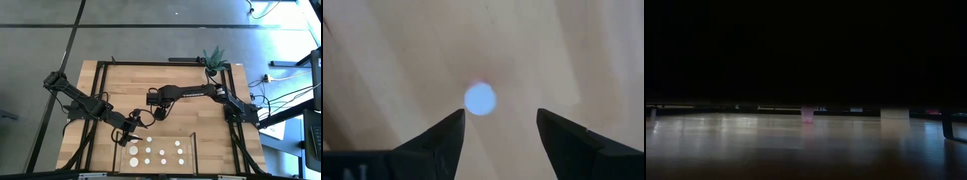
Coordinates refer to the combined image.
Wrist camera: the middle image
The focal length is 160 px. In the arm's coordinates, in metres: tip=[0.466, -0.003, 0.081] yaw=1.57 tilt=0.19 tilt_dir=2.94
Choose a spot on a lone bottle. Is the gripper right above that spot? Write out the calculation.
Lone bottle: pixel (480, 99)
Going straight down, the gripper lands at: (495, 105)
Offset right in the image ~ -0.012 m
Offset up in the image ~ 0.005 m
Image right, in the arm's axes = (cos(yaw), sin(yaw)) = (cos(1.57), sin(1.57)) = (0.001, 1.000)
Image up, in the arm's axes = (-sin(yaw), cos(yaw)) = (-1.000, 0.001)
Move = offset right * image right + offset up * image up = -0.012 * (0.001, 1.000) + 0.005 * (-1.000, 0.001) = (-0.005, -0.012) m
Goal = tip + move = (0.466, -0.003) + (-0.005, -0.012) = (0.461, -0.015) m
Distance to move = sqrt((-0.005)**2 + (-0.012)**2) = 0.013 m
Lined up (within 0.02 m)? 0.013 < 0.02, so yes
